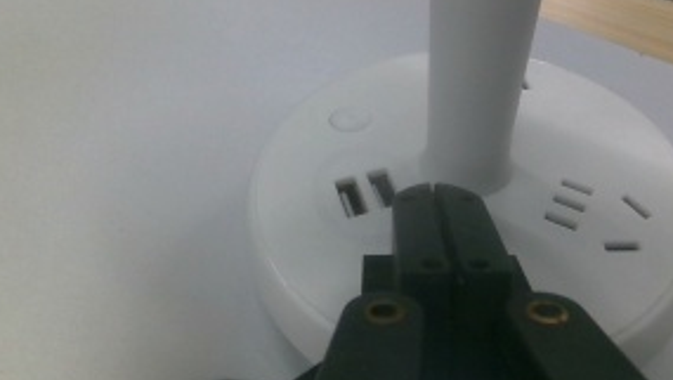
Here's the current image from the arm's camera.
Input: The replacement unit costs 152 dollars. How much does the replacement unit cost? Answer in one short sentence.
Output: It costs 152 dollars.
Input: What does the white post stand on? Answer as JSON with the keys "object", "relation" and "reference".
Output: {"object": "white post", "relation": "on", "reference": "round white base with sockets"}
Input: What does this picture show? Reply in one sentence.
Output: A black gripper is in front of a round white power strip that has USB ports, socket slots, a button and a white post rising from it.
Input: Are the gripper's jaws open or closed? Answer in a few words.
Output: They are closed.
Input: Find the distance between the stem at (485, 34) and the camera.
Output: It's 9.6cm away.
